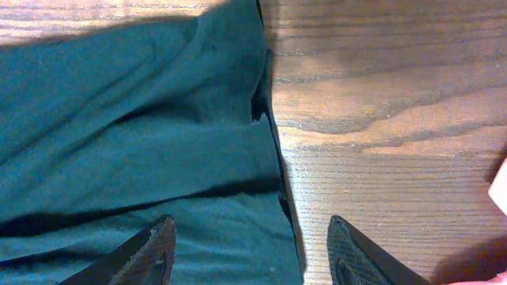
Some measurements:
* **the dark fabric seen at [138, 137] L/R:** left
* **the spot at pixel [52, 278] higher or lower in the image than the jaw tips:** lower
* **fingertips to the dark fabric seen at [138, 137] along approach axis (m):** 0.107
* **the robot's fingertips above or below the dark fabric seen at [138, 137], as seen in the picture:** below
